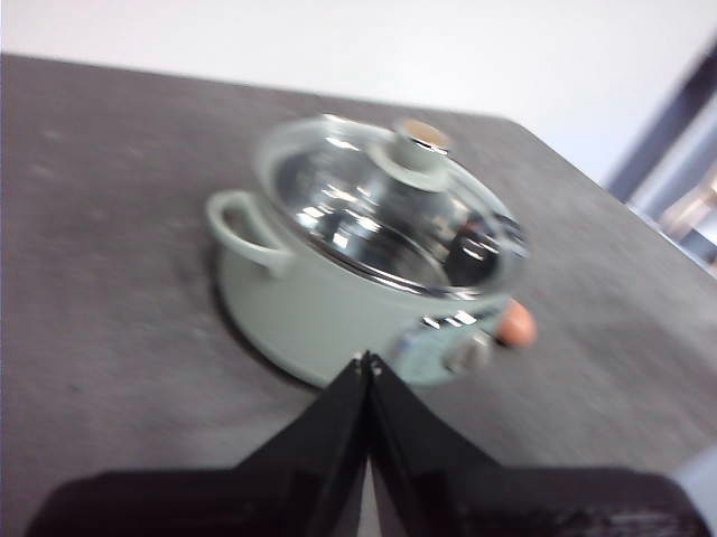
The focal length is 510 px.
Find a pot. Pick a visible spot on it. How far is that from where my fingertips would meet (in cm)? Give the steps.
Where the fingertips would meet: at (366, 371), depth: about 13.3 cm
Pot: at (392, 291), depth: about 32.8 cm
Forward = object depth - fingertip depth = 32.8 - 13.3 = 19.5 cm
Right of the fingertips: about 1.7 cm
Down from the fingertips: about -1.2 cm
Total distance = sqrt(forward^2 + right^2 + down^2) = sqrt(19.5^2 + 1.7^2 + (-1.2)^2) = 19.6 cm
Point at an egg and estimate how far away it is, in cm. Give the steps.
Location: (517, 330)
Edges: (512, 344), (526, 310)
Size in pixels = sqrt((526 - 512)^2 + (344 - 310)^2) = 37 px
Real size: about 4.0 cm
Distance = focal length * real size / size in pixels = 510 * 4.0 / 37 = 55.1 cm
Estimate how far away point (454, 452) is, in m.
0.083
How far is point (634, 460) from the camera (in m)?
0.477
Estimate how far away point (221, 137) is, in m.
0.664
